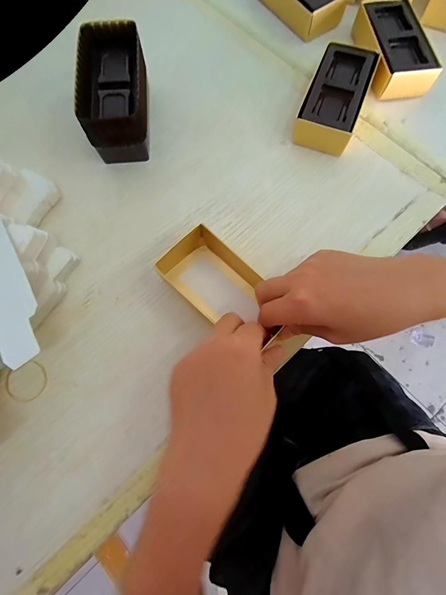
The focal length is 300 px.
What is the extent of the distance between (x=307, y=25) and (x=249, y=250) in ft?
0.936

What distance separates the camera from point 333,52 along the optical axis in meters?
0.322

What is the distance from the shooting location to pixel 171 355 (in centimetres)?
25.8

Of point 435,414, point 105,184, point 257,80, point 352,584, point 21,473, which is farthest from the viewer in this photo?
point 435,414

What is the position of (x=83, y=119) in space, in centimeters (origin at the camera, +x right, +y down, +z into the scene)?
(-12.4, -15.9, 26.8)

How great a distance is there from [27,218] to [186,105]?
212 millimetres

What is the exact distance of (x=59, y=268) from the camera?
27.3 cm

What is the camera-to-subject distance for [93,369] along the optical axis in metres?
0.261

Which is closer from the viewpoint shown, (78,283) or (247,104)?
(78,283)

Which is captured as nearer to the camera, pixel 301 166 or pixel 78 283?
pixel 78 283

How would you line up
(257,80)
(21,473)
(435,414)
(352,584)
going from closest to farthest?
1. (352,584)
2. (21,473)
3. (257,80)
4. (435,414)

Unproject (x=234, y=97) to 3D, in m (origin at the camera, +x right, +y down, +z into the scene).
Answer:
(0.013, -0.227, 0.341)

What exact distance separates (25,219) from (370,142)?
0.359 m

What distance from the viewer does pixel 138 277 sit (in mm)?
284

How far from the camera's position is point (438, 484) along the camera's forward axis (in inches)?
8.96

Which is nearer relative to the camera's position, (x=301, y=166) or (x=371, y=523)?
(x=371, y=523)

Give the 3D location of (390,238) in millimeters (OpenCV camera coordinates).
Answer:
(163, -57, 292)

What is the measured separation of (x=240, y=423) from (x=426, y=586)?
0.472 ft

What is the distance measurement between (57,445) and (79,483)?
3.4 centimetres

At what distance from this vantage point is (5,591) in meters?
0.217

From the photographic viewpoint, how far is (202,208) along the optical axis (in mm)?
303

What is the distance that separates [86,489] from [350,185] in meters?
0.369

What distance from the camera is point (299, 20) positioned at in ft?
1.158
